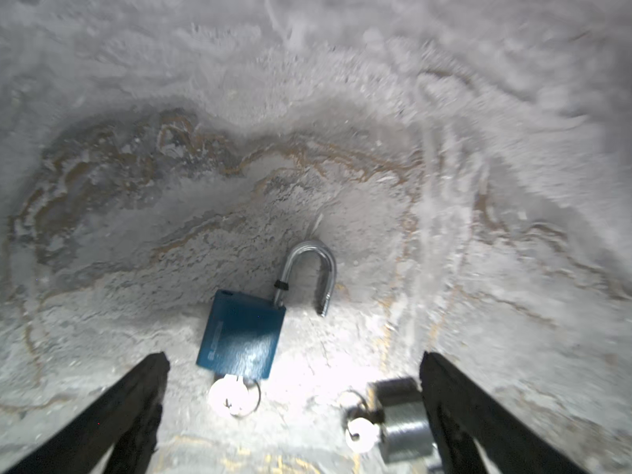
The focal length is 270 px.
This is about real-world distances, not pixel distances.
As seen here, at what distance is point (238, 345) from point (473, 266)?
14.3 cm

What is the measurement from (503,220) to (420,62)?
0.104 m

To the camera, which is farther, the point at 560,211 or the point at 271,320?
the point at 560,211

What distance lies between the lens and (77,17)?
12.1 centimetres

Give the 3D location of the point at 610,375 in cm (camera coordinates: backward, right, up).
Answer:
(-19.3, 18.9, -8.3)

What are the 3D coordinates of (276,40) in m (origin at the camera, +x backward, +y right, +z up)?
(-0.142, -0.023, 0.103)

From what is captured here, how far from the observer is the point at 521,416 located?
0.180 meters

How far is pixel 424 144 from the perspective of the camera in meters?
0.162

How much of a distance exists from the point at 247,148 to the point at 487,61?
15.8 cm

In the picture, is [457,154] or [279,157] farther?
[457,154]

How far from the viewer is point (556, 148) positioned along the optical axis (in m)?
0.180

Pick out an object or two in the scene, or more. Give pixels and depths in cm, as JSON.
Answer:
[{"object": "key", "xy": [234, 395], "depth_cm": 14.2}, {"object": "blue padlock", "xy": [240, 332], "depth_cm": 13.0}]

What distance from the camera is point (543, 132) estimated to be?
7.01 inches

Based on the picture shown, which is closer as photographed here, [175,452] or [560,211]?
[175,452]

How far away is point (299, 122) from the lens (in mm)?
147

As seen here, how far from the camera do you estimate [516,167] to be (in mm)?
175

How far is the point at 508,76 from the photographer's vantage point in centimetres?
17.2

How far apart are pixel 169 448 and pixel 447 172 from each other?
212 millimetres
